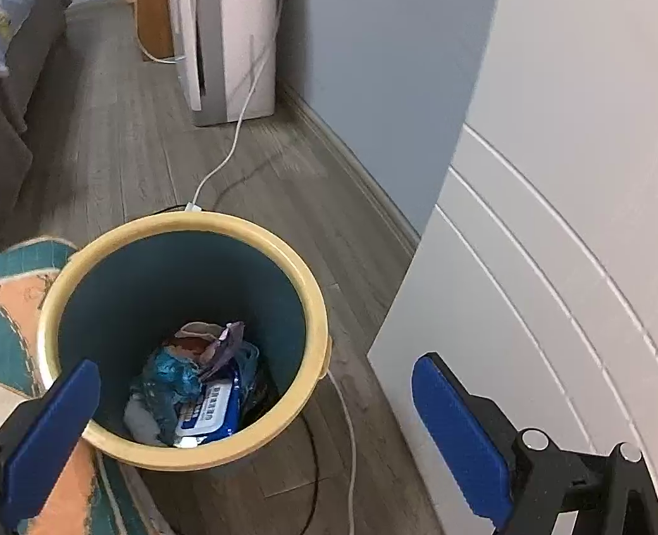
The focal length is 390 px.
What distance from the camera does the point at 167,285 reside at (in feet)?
1.381

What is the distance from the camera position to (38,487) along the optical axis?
0.187 feet

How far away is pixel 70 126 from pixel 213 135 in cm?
48.1

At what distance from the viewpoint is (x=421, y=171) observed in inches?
24.84

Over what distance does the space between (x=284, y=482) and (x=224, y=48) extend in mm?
931

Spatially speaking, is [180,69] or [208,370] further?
[180,69]

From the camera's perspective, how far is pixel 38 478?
0.058m

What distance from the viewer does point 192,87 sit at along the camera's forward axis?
88.8 cm

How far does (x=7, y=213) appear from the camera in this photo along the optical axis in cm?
66.0

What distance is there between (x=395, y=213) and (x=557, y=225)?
49.7 cm

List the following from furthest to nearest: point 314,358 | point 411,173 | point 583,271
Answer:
point 411,173 > point 314,358 > point 583,271

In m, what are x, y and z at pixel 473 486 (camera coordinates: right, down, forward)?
(0.035, 0.049, 0.075)

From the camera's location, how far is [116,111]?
1.009 meters

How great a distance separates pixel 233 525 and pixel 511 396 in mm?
367

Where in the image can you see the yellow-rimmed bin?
(109, 251)

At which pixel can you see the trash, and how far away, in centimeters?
[198,384], 43.0 centimeters

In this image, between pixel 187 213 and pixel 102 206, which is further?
pixel 102 206

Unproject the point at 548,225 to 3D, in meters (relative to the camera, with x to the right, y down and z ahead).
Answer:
(0.157, -0.027, 0.243)

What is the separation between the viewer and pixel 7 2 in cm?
61.2
